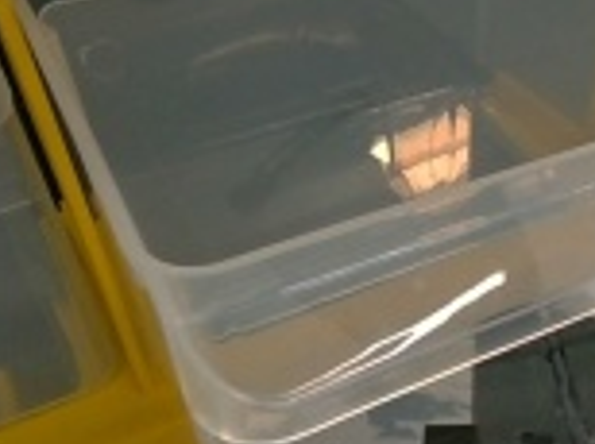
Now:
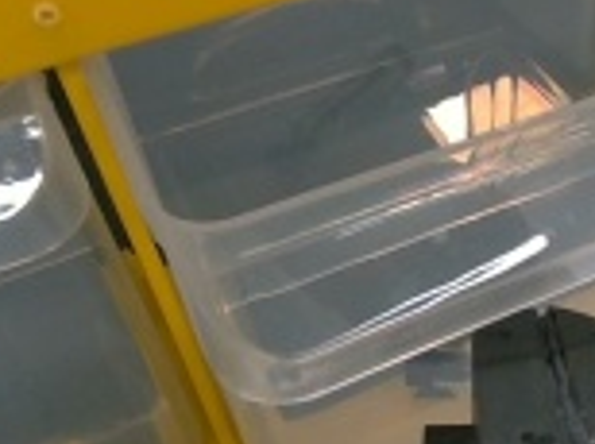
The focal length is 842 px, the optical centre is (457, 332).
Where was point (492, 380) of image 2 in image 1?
on the gripper
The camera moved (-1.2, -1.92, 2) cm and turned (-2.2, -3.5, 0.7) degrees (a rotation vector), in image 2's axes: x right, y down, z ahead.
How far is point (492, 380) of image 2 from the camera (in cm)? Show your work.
Same point in image 1: it moves with the camera, so can't triangulate
Depth ≈ 9.0 cm
